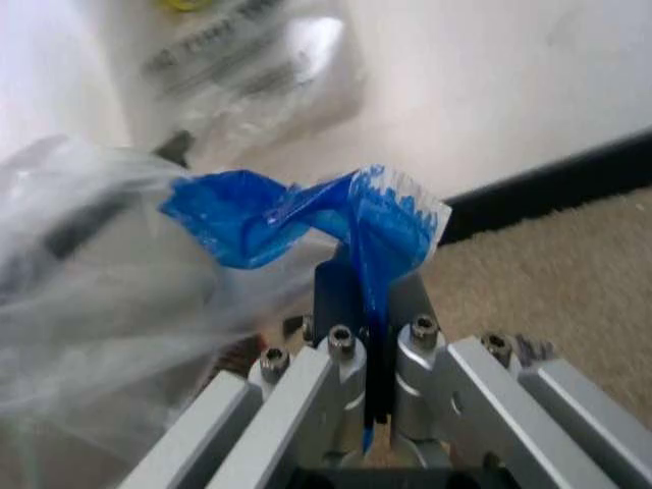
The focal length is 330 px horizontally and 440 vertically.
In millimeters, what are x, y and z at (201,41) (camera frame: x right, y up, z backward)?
(-144, 187, -399)

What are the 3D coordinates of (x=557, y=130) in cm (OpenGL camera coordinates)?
(26.6, 9.8, -36.6)

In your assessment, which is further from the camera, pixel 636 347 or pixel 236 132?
pixel 236 132

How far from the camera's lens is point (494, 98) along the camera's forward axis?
14.48 inches

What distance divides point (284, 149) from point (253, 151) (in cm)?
4.7

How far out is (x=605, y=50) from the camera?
32.6 centimetres

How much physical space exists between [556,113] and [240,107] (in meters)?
0.37

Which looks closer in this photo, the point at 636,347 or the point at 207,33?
the point at 636,347

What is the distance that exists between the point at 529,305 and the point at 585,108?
0.17 m

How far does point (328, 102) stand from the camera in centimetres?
38.8

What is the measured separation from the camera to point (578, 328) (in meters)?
0.29

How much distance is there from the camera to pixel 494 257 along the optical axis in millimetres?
398

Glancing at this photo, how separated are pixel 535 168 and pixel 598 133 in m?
0.06

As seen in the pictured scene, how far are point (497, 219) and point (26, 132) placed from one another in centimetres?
77.0

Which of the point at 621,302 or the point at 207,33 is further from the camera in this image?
the point at 207,33

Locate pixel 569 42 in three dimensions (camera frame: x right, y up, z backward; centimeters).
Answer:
(25.3, 15.6, -33.0)

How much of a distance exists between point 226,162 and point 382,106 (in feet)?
0.73

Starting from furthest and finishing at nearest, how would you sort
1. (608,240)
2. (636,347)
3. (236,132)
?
(236,132) → (608,240) → (636,347)

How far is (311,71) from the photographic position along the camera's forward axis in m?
0.38

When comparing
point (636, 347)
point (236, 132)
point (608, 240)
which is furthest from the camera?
point (236, 132)

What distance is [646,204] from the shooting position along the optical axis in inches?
13.63

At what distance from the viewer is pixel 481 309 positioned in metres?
0.36

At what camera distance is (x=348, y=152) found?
0.43 m
